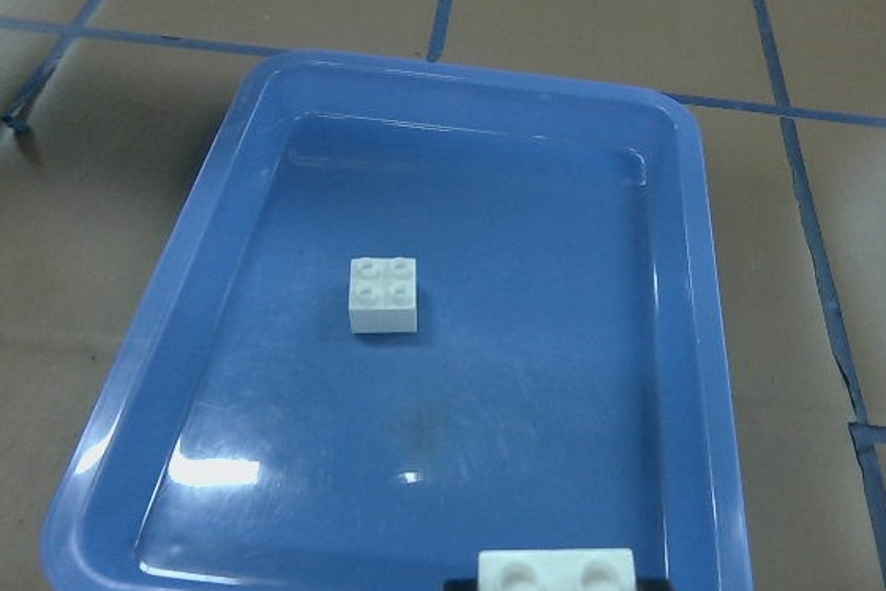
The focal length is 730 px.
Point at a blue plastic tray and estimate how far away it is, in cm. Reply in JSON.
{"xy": [283, 478], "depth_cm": 31.7}
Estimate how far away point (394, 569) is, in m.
0.299
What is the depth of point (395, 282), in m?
0.360
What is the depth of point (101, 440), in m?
0.291
